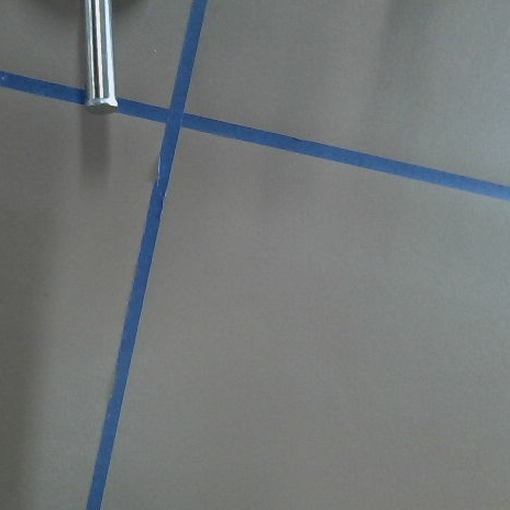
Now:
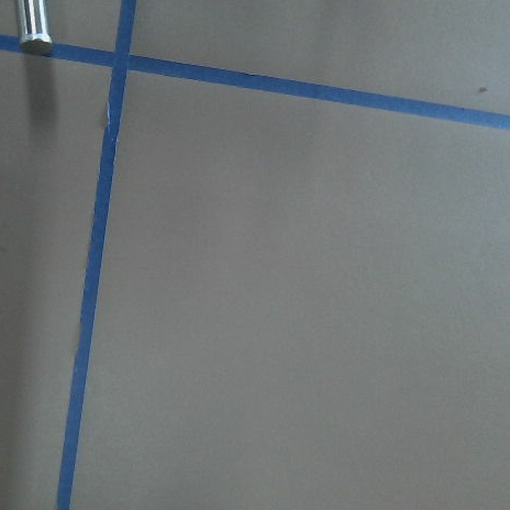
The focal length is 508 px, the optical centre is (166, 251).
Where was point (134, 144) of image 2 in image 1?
[182, 200]
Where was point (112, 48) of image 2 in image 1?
[167, 105]
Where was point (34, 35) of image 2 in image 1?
[102, 100]
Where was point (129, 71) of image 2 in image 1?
[182, 129]
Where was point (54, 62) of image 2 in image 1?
[109, 115]
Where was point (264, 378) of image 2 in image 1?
[290, 435]
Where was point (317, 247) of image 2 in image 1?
[351, 311]
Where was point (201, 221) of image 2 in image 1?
[241, 279]
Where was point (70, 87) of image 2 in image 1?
[124, 140]
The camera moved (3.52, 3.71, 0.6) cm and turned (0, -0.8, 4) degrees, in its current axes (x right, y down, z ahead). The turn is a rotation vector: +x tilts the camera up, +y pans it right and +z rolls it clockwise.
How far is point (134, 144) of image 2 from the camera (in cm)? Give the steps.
In image 1: (182, 200)
Lens distortion: small
Corrected for the turn = (182, 200) rotated by (0, 0.8, -4) degrees = (185, 199)
Disparity in y = 199 - 144 = 55 px
Pixels from centre = 199 - 251 = -52 px
Depth = (focal length * move down - pixels from centre * move ahead) / disparity = (508 * 3.71 - (-52) * 0.6) / 55 = (1884.68 - (-31.2)) / 55 = 1915.88 / 55 = 34.8 cm
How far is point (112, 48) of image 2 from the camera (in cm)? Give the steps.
In image 1: (167, 105)
Lens distortion: small
Corrected for the turn = (167, 105) rotated by (0, 0.8, -4) degrees = (164, 105)
Disparity in y = 105 - 48 = 57 px
Pixels from centre = 105 - 251 = -146 px
Depth = (focal length * move down - pixels from centre * move ahead) / disparity = (508 * 3.71 - (-146) * 0.6) / 57 = (1884.68 - (-87.6)) / 57 = 1972.28 / 57 = 34.6 cm
